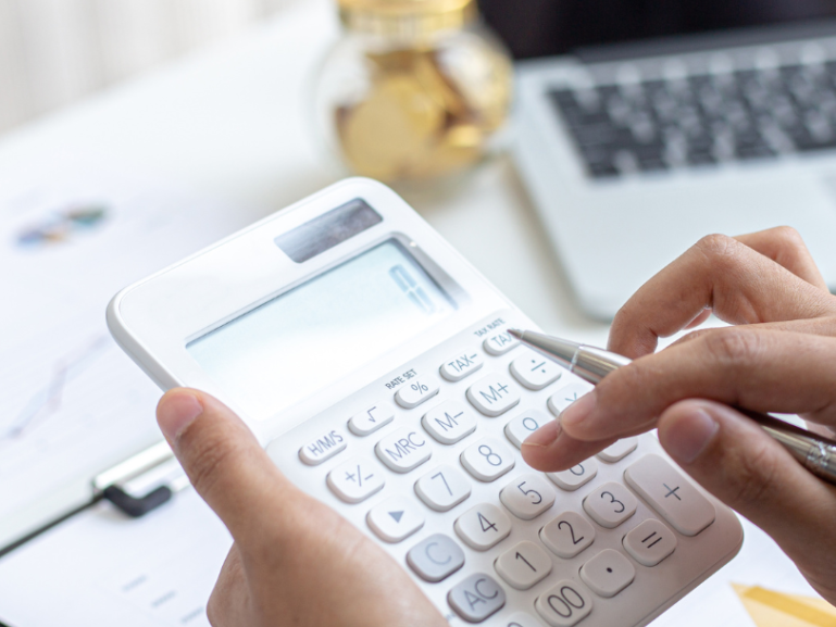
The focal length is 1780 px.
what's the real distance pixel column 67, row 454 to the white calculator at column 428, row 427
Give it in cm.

15.6 centimeters

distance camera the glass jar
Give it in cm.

65.0 centimeters

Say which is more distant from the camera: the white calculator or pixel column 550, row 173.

pixel column 550, row 173

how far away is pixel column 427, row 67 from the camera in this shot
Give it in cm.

64.9 centimeters

